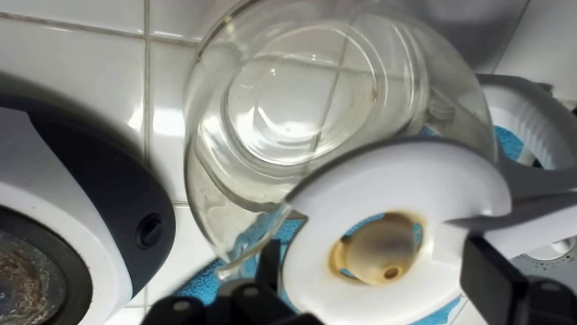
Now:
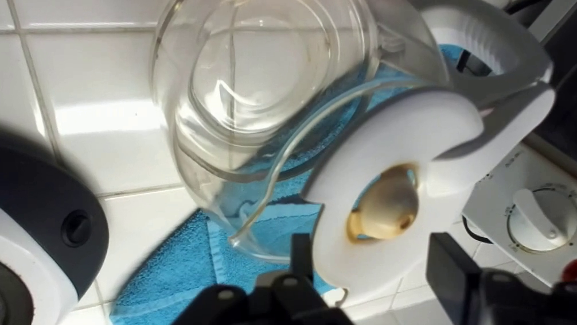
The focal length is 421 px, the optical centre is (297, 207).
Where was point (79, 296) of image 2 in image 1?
[133, 295]
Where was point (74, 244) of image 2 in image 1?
[144, 246]
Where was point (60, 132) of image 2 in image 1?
[154, 135]
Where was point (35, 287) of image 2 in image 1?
[98, 282]
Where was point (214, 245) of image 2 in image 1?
hidden
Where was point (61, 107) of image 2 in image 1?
[162, 113]
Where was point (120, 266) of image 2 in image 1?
[173, 274]
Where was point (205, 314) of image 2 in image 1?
on the gripper
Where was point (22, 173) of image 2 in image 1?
[115, 169]
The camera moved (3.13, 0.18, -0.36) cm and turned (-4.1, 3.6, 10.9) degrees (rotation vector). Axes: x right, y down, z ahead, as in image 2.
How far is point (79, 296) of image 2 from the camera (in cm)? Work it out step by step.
In image 1: (133, 295)
Lens distortion: small
Without the rotation = (133, 295) rotated by (4.1, -3.6, -10.9) degrees = (122, 298)
Shift in x = 122 - 79 = 43 px
Pixels from centre = 122 - 297 = -175 px
Depth = (focal length * move right - pixels from centre * move ahead) / shift = (421 * 3.13 - (-175) * (-0.36)) / 43 = (1317.73 - 63) / 43 = 1254.73 / 43 = 29.2 cm
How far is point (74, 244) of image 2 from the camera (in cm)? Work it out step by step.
In image 1: (144, 246)
Lens distortion: small
Without the rotation = (144, 246) rotated by (4.1, -3.6, -10.9) degrees = (122, 248)
Shift in x = 122 - 74 = 48 px
Pixels from centre = 122 - 297 = -175 px
Depth = (focal length * move right - pixels from centre * move ahead) / shift = (421 * 3.13 - (-175) * (-0.36)) / 48 = (1317.73 - 63) / 48 = 1254.73 / 48 = 26.1 cm
